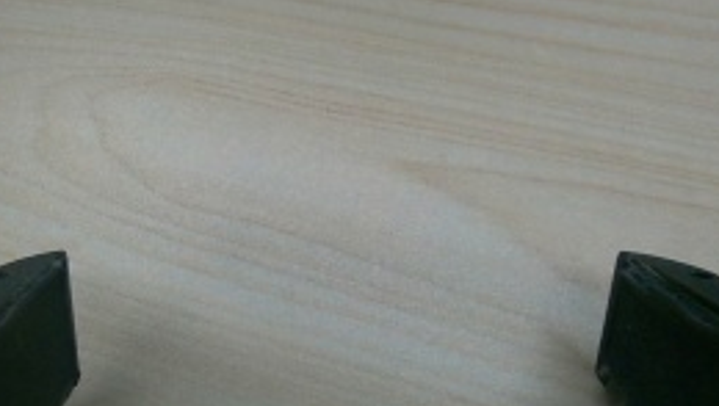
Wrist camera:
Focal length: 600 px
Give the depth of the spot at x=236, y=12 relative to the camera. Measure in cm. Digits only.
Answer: 14.8
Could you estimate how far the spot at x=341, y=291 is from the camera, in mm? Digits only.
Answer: 110
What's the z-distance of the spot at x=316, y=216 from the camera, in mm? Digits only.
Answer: 118
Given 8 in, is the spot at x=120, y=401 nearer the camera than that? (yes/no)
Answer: yes
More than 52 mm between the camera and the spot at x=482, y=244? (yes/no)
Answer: yes
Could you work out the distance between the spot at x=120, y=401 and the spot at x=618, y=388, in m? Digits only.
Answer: 0.082
